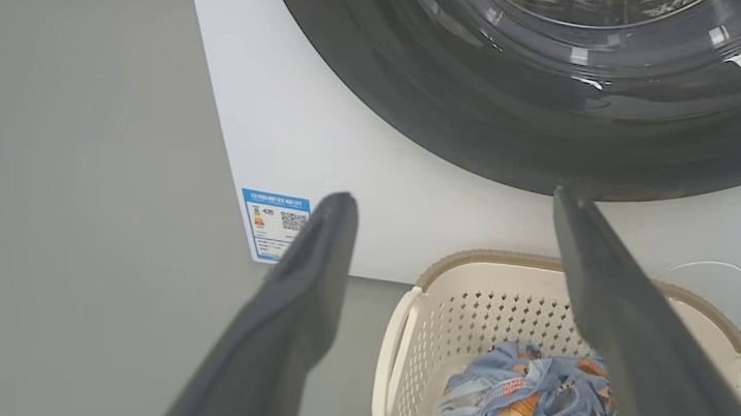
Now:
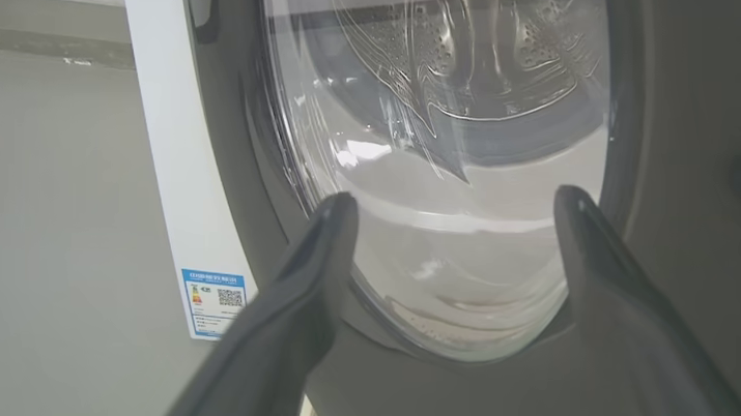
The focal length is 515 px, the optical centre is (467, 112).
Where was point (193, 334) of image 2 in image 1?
[255, 257]
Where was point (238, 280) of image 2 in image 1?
[304, 204]
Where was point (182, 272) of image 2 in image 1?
[243, 192]
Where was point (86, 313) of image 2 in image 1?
[145, 226]
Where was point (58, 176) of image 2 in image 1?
[115, 81]
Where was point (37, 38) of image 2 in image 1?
out of view
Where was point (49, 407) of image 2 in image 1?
[108, 323]
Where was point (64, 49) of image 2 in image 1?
out of view
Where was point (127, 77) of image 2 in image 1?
out of view
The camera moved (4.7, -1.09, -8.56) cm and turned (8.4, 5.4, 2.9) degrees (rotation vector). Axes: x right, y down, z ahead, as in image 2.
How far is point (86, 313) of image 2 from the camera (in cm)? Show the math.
Match in image 1: (145, 226)
Lens distortion: too large to triangulate
Depth by eye ≈ 60.9 cm
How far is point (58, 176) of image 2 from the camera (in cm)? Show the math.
Match in image 1: (115, 81)
Lens distortion: too large to triangulate
Depth by eye ≈ 79.3 cm
